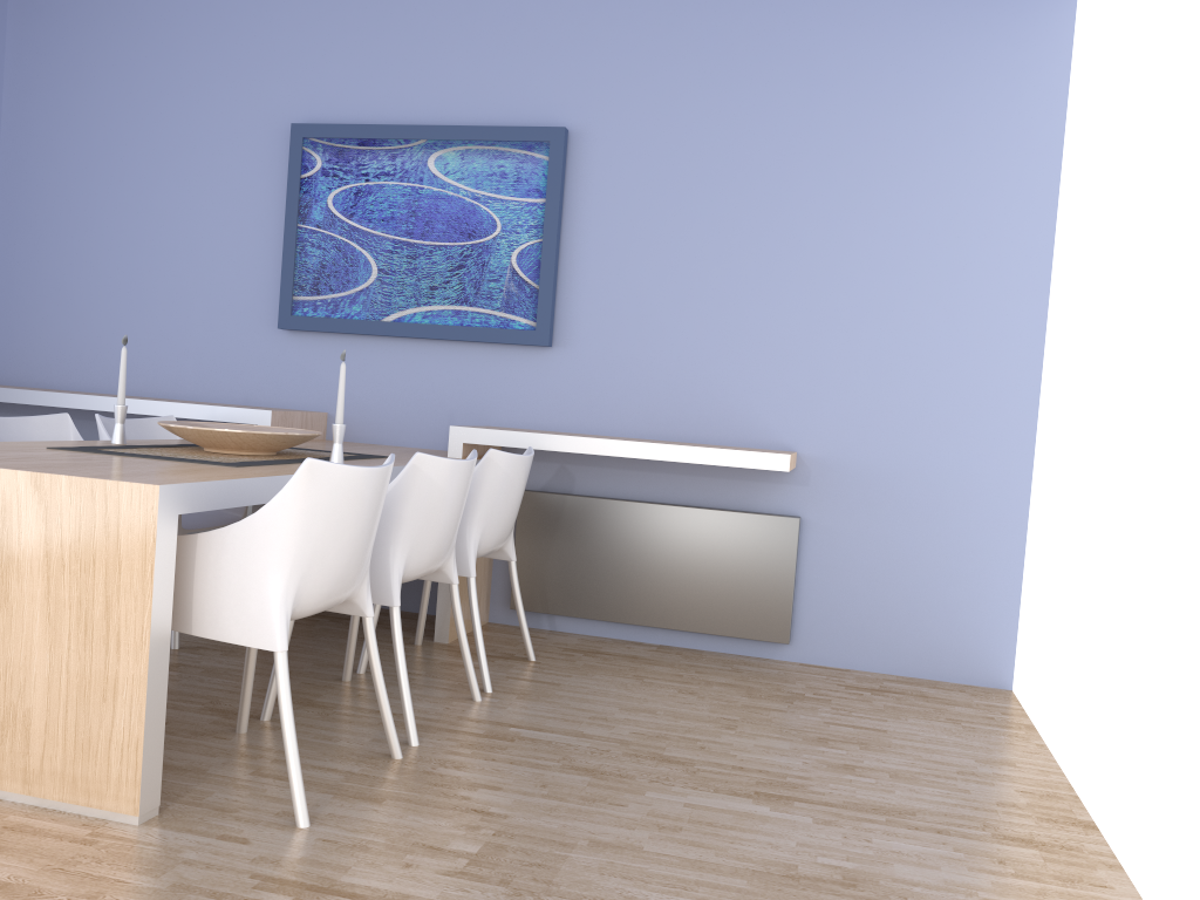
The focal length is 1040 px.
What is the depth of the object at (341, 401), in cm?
311.7
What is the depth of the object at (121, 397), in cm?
329.3
